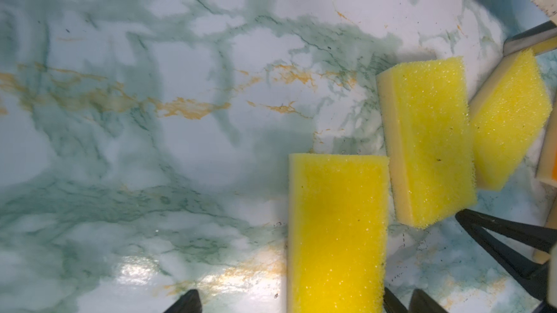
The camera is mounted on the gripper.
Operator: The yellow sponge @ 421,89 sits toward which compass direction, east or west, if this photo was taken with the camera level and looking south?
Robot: west
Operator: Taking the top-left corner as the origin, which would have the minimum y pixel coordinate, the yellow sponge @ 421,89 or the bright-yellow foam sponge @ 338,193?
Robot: the yellow sponge
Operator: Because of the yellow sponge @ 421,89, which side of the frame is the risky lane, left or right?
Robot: right
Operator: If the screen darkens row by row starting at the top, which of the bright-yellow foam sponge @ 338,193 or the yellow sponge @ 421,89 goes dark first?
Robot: the yellow sponge
